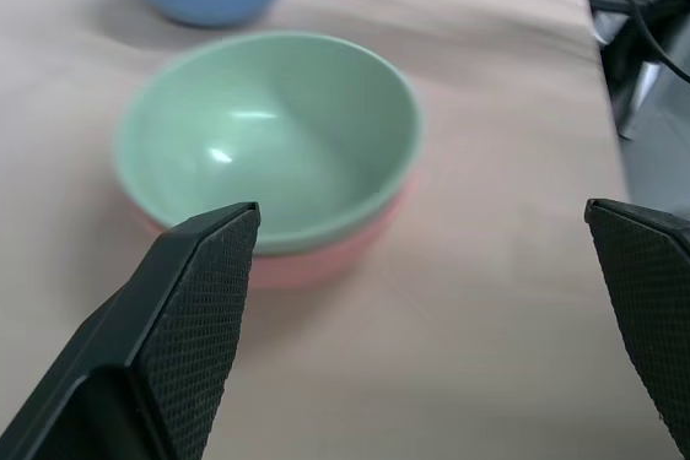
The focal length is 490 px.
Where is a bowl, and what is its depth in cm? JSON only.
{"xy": [296, 123], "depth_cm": 28.6}
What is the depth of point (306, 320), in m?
0.22
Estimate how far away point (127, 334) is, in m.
0.06
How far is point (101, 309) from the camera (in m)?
0.06
